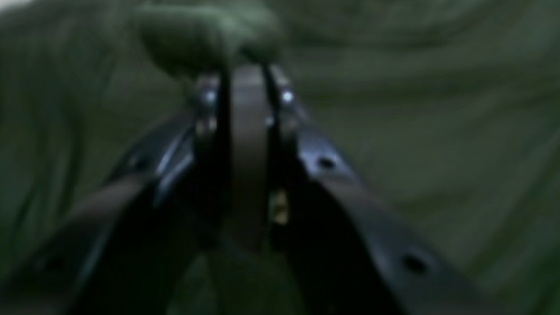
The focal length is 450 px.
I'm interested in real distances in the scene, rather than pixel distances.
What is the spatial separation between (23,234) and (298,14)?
0.779 feet

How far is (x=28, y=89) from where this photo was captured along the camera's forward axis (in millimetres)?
268

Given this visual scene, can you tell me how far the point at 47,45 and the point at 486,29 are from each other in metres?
0.33

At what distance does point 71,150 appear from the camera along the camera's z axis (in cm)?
26.7

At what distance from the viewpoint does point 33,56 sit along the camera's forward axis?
0.886ft

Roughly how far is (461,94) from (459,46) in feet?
0.13

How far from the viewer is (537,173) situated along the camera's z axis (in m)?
0.35

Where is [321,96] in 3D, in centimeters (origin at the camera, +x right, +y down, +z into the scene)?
(2.9, -4.4, 31.8)

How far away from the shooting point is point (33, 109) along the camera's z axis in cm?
26.7

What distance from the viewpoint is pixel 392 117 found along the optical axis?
33.0 cm

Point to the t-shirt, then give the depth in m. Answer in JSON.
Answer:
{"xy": [443, 105], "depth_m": 0.347}

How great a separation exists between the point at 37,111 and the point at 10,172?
0.04m

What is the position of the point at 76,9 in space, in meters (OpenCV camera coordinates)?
(-0.138, -0.100, 0.282)

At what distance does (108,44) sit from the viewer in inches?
11.01

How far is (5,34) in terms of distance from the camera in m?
0.27
